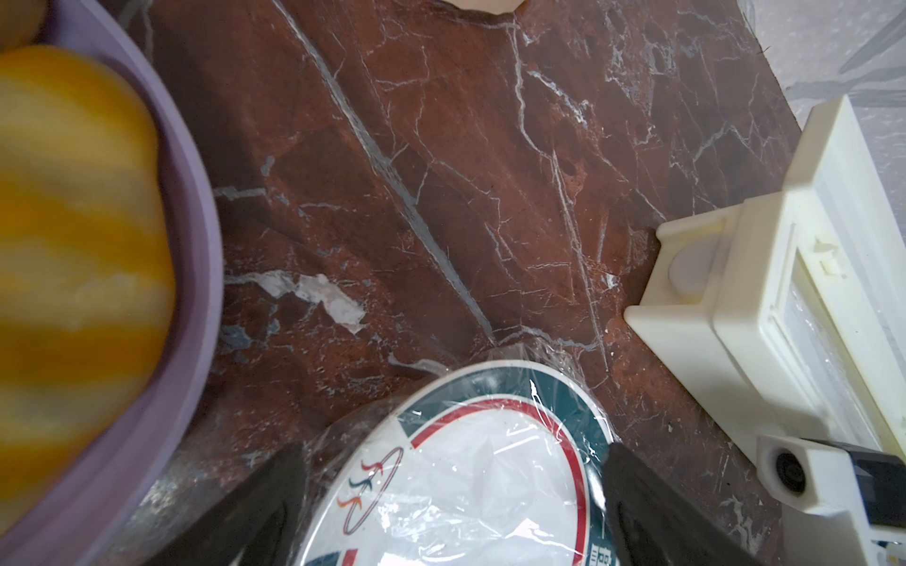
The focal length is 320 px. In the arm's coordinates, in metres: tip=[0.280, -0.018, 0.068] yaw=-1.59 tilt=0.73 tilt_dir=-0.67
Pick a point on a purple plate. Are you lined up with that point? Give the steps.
Purple plate: pixel (197, 244)
Going straight down, the gripper lands at: (403, 419)
Error right in the picture ~ -0.070 m
Error up in the picture ~ 0.061 m
Picture right, in the arm's axes = (cos(yaw), sin(yaw)) = (cos(-1.59), sin(-1.59)) = (-0.019, -1.000)
Picture up, in the arm's axes = (-sin(yaw), cos(yaw)) = (1.000, -0.019)
Move = error right * picture right + error up * picture up = -0.070 * (-0.019, -1.000) + 0.061 * (1.000, -0.019) = (0.062, 0.069) m
Target = tip + move = (0.280, -0.018) + (0.062, 0.069) = (0.342, 0.051) m
Distance to move = sqrt(0.062**2 + 0.069**2) = 0.093 m
Lined up (within 0.02 m)? 0.093 >= 0.02, so no
